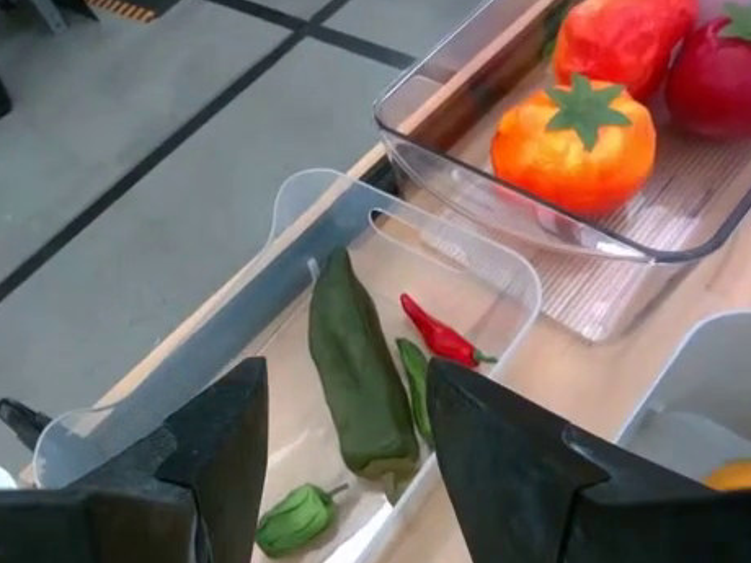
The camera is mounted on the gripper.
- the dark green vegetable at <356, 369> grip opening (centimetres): 4
